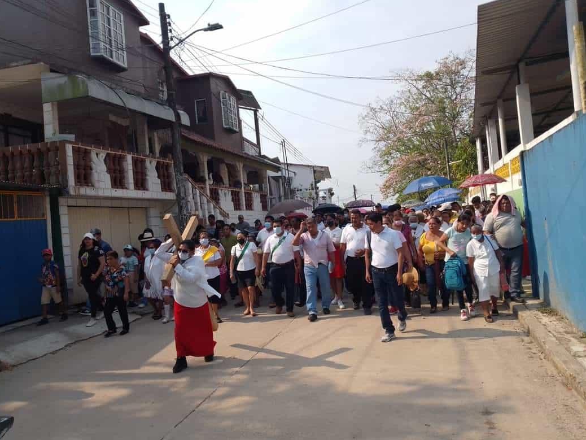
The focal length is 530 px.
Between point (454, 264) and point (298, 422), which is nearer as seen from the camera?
point (298, 422)

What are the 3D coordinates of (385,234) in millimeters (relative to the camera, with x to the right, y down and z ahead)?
(1253, 198, 7218)

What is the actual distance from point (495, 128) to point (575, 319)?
572 inches

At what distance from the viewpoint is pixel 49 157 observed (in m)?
11.7

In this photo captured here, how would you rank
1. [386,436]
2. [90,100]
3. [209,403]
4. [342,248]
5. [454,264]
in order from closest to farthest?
1. [386,436]
2. [209,403]
3. [454,264]
4. [342,248]
5. [90,100]

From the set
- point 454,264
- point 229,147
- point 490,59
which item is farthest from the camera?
point 229,147

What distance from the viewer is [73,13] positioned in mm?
15059

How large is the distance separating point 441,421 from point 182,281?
351 cm

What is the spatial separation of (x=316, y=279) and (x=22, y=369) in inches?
180

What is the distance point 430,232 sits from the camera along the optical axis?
8.77 metres

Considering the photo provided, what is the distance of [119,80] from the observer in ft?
56.3

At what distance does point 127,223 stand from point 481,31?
10.0 metres

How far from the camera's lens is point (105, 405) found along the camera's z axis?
5.25 metres

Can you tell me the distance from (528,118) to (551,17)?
3.29 meters

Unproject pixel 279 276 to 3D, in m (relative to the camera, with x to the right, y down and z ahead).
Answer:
(-0.25, 1.01, 9.62)

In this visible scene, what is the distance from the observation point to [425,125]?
1226 inches

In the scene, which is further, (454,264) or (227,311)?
(227,311)

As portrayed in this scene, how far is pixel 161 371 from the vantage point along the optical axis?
20.9 ft

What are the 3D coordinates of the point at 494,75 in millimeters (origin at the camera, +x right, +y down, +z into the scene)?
(4877, -3493, 12919)

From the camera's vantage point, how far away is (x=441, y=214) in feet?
31.2

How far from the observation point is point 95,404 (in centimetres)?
532

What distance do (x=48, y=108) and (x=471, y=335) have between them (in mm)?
10444

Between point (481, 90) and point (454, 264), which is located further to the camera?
point (481, 90)
